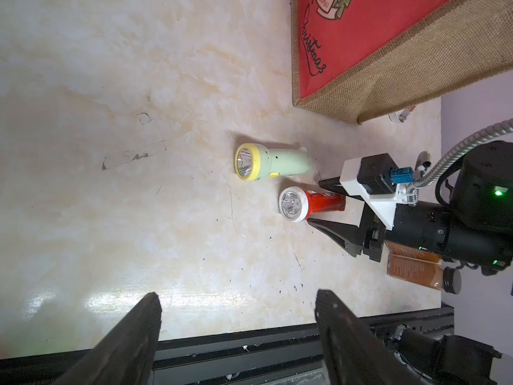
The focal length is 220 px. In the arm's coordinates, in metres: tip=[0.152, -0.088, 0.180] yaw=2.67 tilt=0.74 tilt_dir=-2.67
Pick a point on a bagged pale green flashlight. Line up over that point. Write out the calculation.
Bagged pale green flashlight: pixel (258, 162)
Going straight down, the gripper lands at: (165, 247)
Error right in the image: about 0.096 m
Error up in the image: about 0.093 m
Image right, in the arm's axes = (cos(yaw), sin(yaw)) = (cos(2.67), sin(2.67)) = (-0.891, 0.454)
Image up, in the arm's axes = (-sin(yaw), cos(yaw)) = (-0.454, -0.891)
Move = error right * image right + error up * image up = 0.096 * (-0.891, 0.454) + 0.093 * (-0.454, -0.891) = (-0.128, -0.039) m
Goal = tip + move = (0.152, -0.088) + (-0.128, -0.039) = (0.024, -0.127) m
Length of the move = sqrt((-0.128)^2 + (-0.039)^2) = 0.134 m
Already lined up (within 0.02 m)? 0.134 >= 0.02, so no
